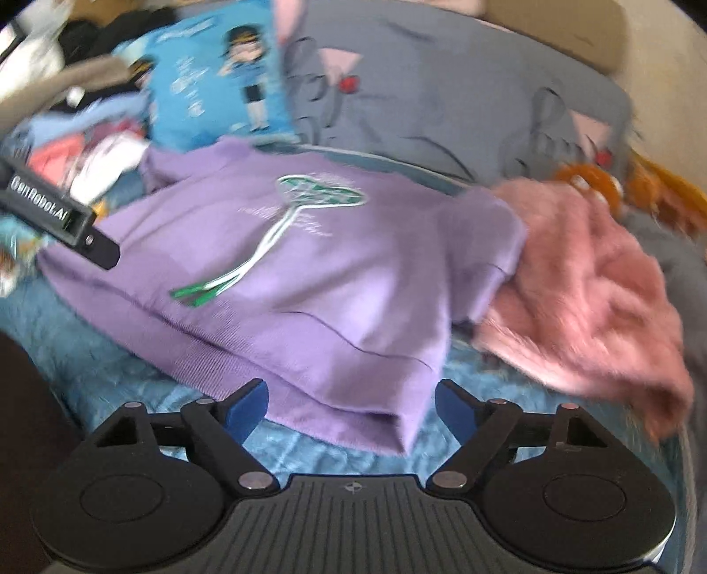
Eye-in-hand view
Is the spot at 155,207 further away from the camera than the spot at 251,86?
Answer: No.
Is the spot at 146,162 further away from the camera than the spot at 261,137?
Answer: No.
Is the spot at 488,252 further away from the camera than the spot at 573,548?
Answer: Yes.
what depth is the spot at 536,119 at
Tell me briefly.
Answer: About 0.543 m from the camera.
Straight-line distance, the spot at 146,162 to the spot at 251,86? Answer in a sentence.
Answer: It comes to 0.271 m.
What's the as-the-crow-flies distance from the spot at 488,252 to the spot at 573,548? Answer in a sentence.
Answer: They're about 0.286 m apart.
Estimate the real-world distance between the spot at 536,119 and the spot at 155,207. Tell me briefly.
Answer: About 0.733 m apart.
